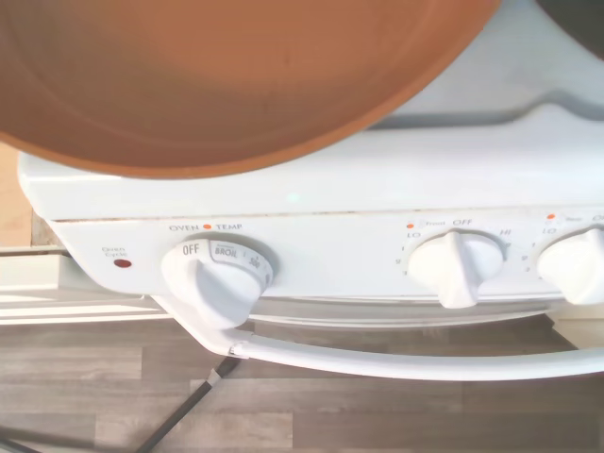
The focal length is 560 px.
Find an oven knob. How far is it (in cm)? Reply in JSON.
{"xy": [215, 274], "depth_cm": 29.4}
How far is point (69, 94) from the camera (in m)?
0.253
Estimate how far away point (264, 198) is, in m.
0.274
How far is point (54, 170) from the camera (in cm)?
26.8
